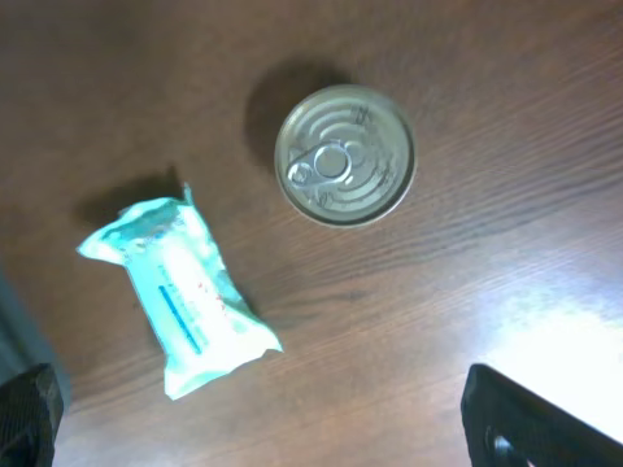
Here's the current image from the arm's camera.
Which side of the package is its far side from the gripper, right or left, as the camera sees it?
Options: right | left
left
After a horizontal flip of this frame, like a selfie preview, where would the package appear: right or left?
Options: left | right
right
